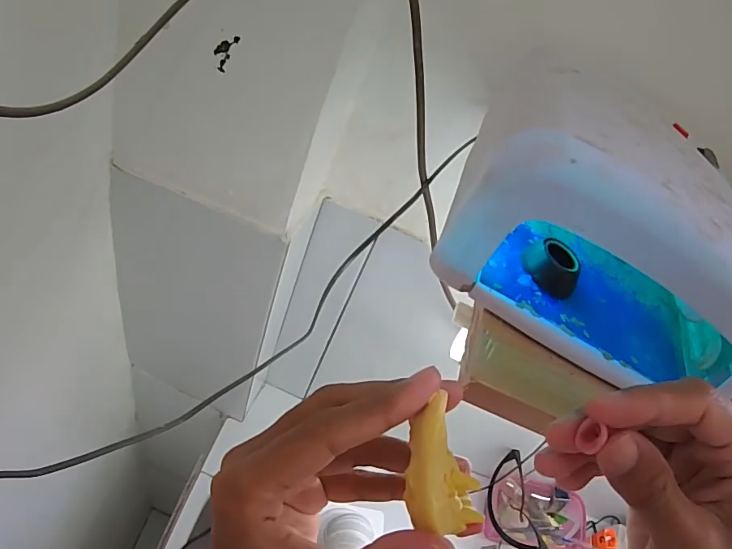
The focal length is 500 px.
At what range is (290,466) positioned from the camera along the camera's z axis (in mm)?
162

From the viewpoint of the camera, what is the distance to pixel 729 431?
0.137 metres

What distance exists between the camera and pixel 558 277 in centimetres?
25.7

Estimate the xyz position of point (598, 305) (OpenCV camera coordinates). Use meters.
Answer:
(0.135, 0.015, 0.268)

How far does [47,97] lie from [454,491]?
1.493 feet

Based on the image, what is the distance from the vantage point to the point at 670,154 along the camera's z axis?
0.244 meters

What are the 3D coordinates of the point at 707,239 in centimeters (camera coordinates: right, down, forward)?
(15.4, -2.2, 18.9)

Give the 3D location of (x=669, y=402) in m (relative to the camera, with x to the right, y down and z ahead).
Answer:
(0.100, 0.039, 0.139)

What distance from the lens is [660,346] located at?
0.870 feet

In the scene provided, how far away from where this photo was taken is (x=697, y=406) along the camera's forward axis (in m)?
0.138

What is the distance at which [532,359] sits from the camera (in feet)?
0.775

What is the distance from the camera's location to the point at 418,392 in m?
0.167

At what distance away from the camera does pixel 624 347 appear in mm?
250
